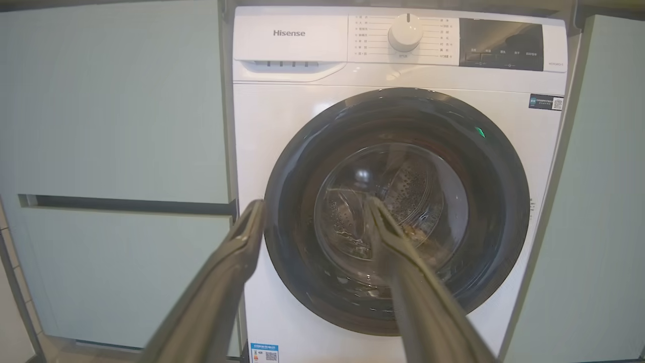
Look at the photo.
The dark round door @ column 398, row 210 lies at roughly 494 mm from the camera.
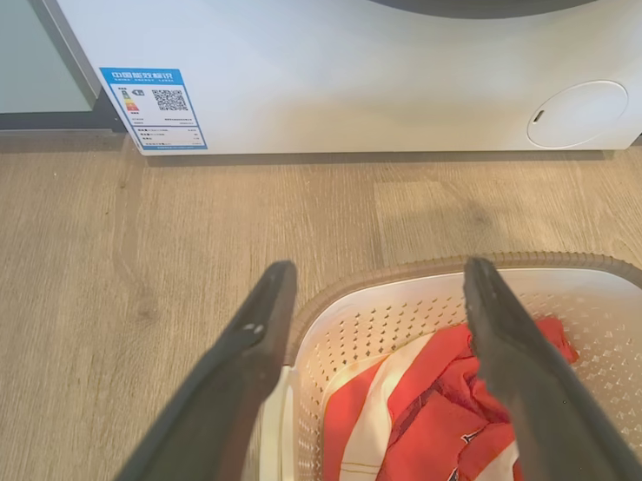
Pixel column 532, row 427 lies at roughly 64 mm from the camera.
